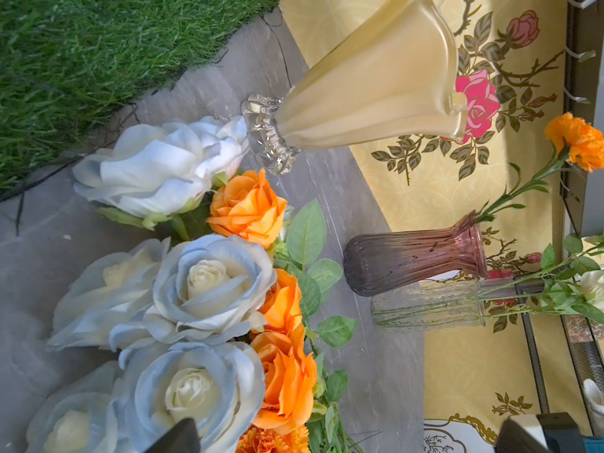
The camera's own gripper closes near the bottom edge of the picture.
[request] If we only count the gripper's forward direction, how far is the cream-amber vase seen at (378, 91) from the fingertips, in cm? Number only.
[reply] 25.4
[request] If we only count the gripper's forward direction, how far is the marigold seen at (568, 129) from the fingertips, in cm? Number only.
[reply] 31.6
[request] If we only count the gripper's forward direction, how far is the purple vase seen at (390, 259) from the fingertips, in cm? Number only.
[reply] 38.0
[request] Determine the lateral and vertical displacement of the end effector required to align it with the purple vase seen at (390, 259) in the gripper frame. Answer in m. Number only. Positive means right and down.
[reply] +0.078, +0.128
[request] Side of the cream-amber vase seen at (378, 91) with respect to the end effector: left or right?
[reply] right
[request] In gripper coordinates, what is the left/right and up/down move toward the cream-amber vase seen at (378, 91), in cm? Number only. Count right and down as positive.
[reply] +3.3, -9.4
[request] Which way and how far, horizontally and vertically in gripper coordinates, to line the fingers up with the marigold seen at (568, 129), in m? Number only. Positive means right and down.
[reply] +0.262, -0.060
